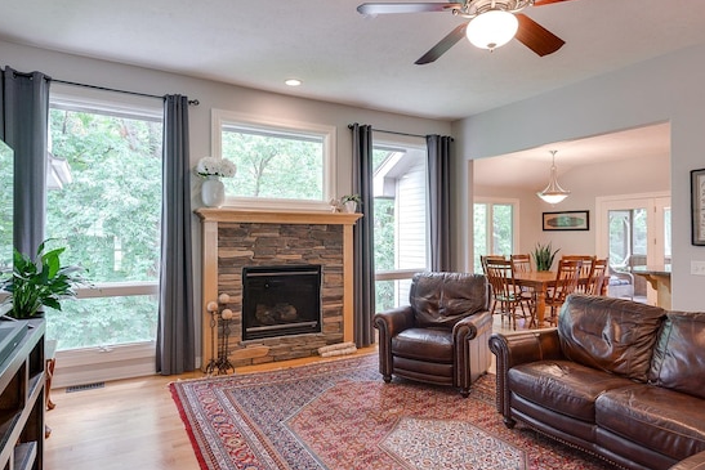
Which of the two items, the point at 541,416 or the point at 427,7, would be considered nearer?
the point at 427,7

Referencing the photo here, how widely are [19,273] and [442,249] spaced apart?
4421 millimetres

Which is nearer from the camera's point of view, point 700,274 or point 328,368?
point 700,274

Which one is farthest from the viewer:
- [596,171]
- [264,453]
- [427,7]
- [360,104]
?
[596,171]

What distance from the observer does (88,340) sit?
13.0ft

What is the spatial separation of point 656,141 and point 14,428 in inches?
300

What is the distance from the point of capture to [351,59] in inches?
150

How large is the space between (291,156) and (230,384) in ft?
8.17

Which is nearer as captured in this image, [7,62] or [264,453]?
[264,453]

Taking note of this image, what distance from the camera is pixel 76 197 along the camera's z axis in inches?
154

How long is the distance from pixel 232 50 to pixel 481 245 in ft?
20.2

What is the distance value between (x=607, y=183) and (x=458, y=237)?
392 centimetres

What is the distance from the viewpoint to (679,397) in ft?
7.40

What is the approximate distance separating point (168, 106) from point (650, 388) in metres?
4.28

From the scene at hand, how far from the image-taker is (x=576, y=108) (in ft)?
14.4

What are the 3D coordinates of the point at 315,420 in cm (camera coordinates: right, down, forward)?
(-26, 129, 308)

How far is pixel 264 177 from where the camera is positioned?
15.7 feet

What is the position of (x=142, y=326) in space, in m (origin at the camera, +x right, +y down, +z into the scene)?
(-1.98, 0.86, 4.17)

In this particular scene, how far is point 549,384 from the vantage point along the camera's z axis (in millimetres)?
2587

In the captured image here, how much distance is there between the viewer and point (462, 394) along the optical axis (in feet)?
11.5

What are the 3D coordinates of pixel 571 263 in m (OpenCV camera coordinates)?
(2.95, 0.38, 5.87)

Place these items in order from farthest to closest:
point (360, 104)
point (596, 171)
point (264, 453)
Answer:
point (596, 171) > point (360, 104) > point (264, 453)

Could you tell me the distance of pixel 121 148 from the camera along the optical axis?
413 centimetres
